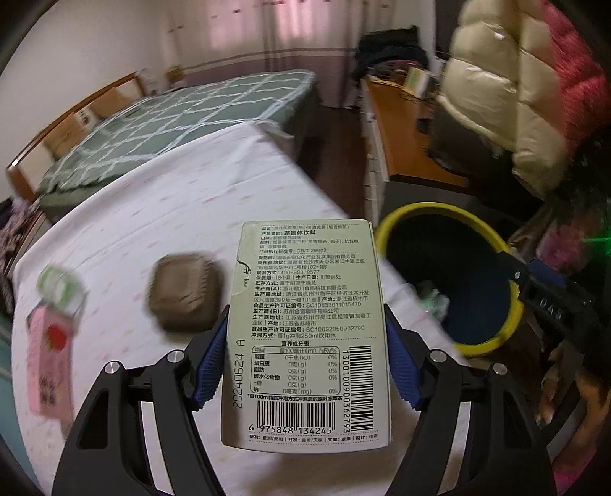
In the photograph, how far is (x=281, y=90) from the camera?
119.2 centimetres

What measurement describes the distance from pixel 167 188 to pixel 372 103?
1.133 meters

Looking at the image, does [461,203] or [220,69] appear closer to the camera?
[461,203]

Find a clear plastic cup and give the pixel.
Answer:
[57,286]

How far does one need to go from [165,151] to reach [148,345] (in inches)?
35.68

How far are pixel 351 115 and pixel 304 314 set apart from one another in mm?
2841

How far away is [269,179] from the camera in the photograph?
293 millimetres

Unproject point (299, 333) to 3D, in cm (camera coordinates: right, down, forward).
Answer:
(-0.2, 3.5, 9.4)

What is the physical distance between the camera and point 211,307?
0.172 m

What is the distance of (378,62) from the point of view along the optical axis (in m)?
1.540

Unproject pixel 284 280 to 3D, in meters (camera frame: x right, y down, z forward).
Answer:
(-0.009, 0.014, 0.109)

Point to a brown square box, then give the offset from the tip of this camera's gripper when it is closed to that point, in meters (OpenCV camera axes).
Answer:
(185, 293), offset (-0.094, -0.001, 0.037)

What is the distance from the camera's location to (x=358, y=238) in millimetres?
121

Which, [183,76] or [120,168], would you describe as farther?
[183,76]

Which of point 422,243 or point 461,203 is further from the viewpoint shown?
point 461,203

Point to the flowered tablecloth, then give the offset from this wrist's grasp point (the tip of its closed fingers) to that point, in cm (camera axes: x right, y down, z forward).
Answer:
[152, 210], offset (-20.9, -9.2, 14.4)

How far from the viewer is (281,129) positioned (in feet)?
2.991

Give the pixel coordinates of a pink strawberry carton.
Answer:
(52, 362)

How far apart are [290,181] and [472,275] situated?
1.126 ft

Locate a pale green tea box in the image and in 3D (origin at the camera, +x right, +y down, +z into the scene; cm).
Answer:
[305,324], at (0.1, 3.1, 9.7)

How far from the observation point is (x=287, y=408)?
76mm

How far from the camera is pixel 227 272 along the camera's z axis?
210 millimetres
